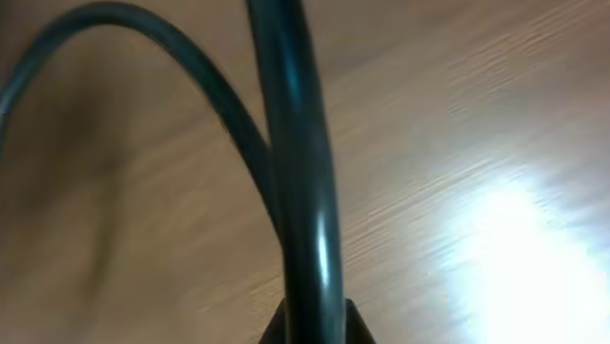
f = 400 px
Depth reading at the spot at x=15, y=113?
Roughly 19.2 cm.
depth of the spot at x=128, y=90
Estimated at 19.5 cm.
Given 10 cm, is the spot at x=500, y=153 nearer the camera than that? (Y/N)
N
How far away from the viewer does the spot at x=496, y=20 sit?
20.5 cm from the camera.
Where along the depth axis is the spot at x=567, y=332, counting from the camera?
Approximately 22.7 cm.
